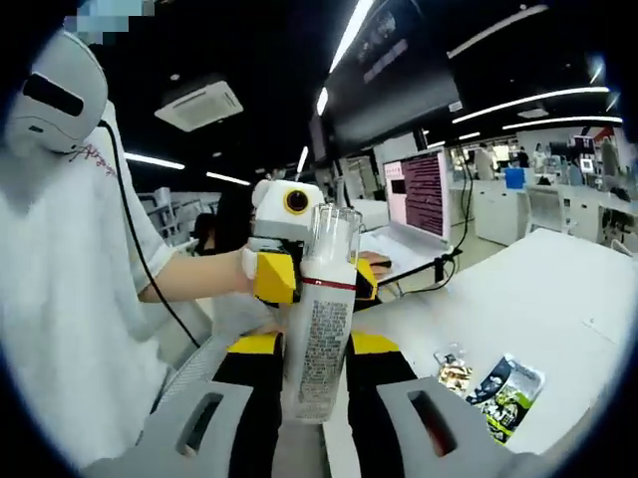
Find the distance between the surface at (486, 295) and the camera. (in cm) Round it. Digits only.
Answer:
40
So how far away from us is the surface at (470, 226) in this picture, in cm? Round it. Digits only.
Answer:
294
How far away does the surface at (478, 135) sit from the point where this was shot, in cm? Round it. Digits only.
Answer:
370
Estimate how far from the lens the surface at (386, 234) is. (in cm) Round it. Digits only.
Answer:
68
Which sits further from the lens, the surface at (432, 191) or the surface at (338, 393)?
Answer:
surface at (432, 191)
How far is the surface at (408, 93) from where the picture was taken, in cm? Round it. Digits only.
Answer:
34
